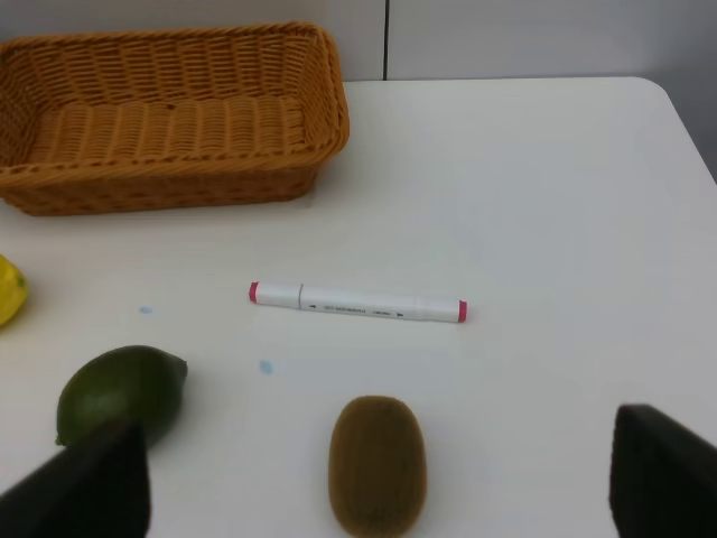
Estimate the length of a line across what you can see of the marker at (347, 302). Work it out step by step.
Actual span ≈ 15.5 cm
Edge pixels: (248, 292), (467, 314)
Apparent span = √((467 - 248)² + (314 - 292)²) = 220 px
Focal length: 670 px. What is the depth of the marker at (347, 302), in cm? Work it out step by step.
Depth = focal length × actual span / apparent span = 670 × 15.5 / 220 = 47.2 cm
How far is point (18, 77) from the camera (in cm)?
59.1
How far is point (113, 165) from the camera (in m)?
0.48
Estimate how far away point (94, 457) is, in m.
0.11
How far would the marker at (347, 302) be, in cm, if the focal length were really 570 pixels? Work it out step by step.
Depth = focal length × actual span / apparent span = 570 × 15.5 / 220 = 40.2 cm
